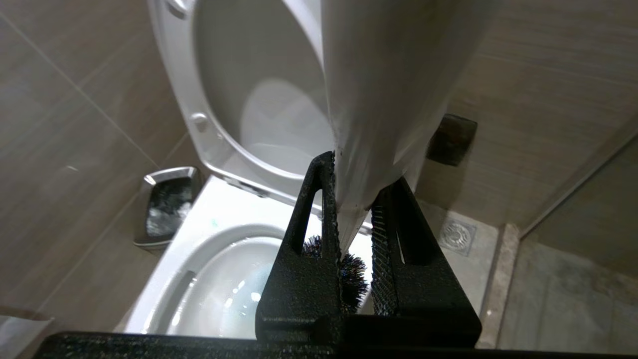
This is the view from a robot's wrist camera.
[request] Tell me how far into the scene the spot at pixel x=546, y=74 sits, measured from the camera.
[reply] Approximately 20.5 inches
[request] Less than 50 inches between the lens and the spot at pixel x=265, y=142? Reply YES or NO.
[reply] YES
[request] Depth to the spot at pixel x=157, y=163, please.
[reply] Approximately 36.8 inches
